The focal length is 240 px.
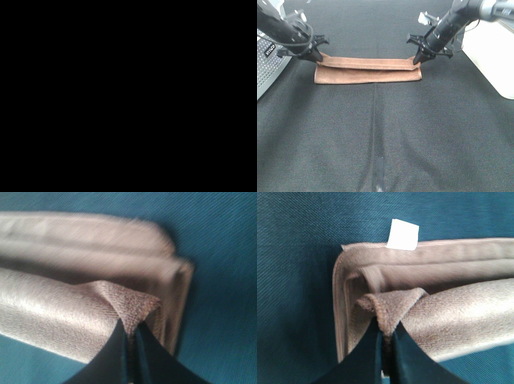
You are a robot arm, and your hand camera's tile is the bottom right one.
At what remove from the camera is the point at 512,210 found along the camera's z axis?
0.748 feet
